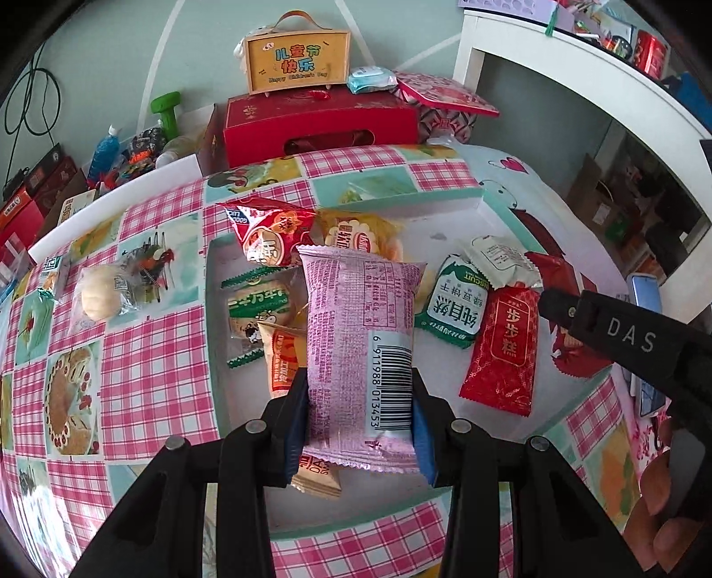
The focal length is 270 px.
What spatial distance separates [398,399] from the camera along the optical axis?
9.4cm

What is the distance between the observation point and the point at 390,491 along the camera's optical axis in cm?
14.2

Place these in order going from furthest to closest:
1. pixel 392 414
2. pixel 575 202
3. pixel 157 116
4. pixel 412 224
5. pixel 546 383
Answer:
pixel 575 202 > pixel 157 116 > pixel 412 224 > pixel 546 383 > pixel 392 414

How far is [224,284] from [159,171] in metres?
0.245

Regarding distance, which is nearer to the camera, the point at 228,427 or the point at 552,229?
the point at 228,427

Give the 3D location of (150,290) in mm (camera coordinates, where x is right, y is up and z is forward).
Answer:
(-202, 15, 215)

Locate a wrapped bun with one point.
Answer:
(102, 294)

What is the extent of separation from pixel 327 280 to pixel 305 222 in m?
0.082

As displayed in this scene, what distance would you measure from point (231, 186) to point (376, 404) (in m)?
0.295

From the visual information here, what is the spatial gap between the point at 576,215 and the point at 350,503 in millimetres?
1656

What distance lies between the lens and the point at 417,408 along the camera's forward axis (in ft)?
0.291

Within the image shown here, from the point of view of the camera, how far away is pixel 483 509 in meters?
0.044

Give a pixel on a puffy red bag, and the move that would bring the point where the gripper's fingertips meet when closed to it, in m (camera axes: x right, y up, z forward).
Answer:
(272, 230), offset (-0.056, 0.085, 0.044)

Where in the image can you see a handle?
(298, 13)

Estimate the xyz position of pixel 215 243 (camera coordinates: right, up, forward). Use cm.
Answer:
(-12.1, 5.4, 21.2)

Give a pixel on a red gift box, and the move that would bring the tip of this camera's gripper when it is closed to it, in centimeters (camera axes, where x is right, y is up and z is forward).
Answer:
(320, 120), offset (-5.5, 32.8, 22.9)

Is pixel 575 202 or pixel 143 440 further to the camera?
pixel 575 202

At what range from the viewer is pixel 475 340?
0.190m

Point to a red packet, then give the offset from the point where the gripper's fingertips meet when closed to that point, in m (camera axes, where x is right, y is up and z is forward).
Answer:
(503, 351), offset (0.110, 0.000, 0.049)

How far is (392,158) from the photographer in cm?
30.8

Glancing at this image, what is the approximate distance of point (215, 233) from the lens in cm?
24.8

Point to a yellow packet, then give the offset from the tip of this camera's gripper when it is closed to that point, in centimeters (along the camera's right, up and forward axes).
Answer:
(362, 236), offset (0.6, 8.3, 5.5)

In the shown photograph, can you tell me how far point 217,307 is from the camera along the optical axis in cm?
19.1
